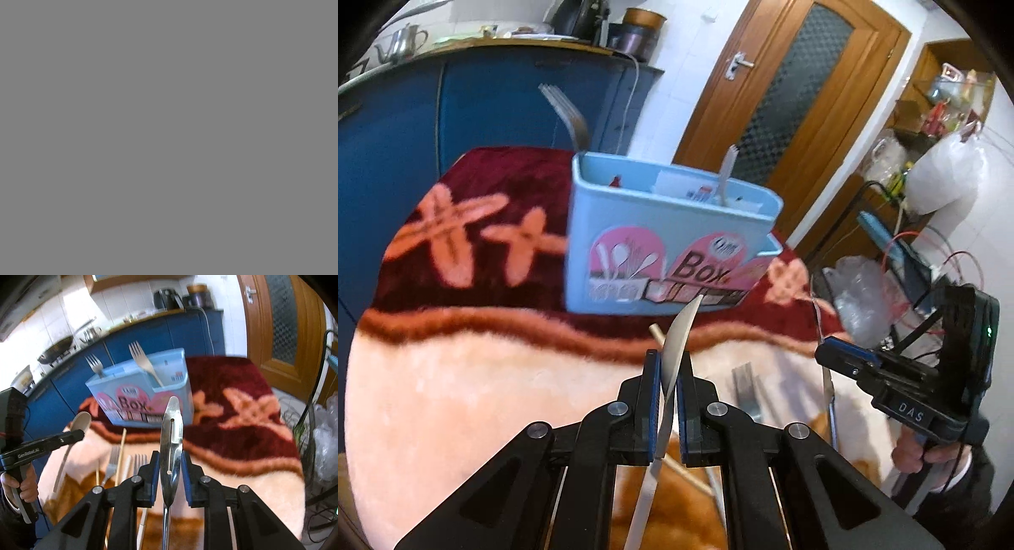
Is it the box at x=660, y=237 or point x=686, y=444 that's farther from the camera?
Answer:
box at x=660, y=237
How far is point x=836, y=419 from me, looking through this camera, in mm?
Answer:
215
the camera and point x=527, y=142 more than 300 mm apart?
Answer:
yes
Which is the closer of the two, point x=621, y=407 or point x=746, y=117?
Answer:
point x=621, y=407
